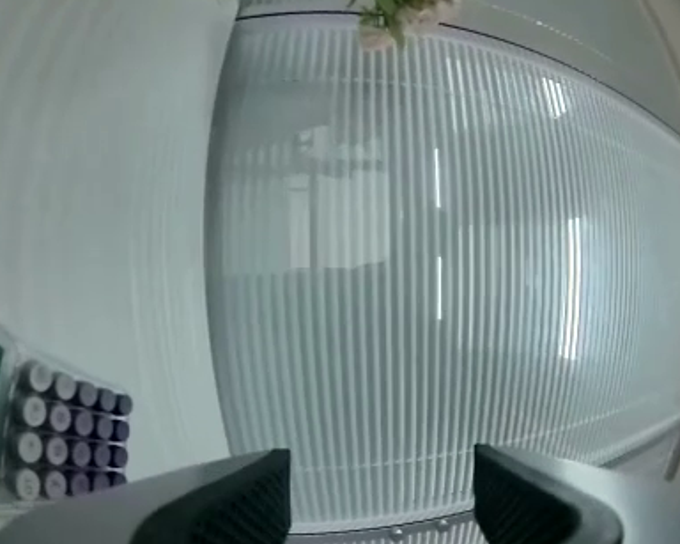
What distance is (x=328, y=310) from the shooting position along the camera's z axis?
41.2 centimetres

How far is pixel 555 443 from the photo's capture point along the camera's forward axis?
398mm

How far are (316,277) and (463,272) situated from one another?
240 mm

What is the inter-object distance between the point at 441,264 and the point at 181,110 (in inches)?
18.61

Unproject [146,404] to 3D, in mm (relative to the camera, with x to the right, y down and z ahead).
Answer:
(-237, 144, 264)

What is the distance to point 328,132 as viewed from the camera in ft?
1.397

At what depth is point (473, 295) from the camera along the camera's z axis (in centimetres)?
41.4

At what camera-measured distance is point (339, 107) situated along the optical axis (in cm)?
42.8

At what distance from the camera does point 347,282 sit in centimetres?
41.3

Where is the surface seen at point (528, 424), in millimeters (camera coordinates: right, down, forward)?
(383, 303, 402)

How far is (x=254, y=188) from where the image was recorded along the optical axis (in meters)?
0.420

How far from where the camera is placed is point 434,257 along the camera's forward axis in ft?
1.366

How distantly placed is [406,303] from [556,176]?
0.406 metres

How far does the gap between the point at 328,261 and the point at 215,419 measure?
1.051ft

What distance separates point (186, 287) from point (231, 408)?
0.207m

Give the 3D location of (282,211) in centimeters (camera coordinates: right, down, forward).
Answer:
(-8.8, -9.3, 41.9)

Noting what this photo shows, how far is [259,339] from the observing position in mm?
409

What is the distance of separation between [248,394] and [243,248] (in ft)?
0.762
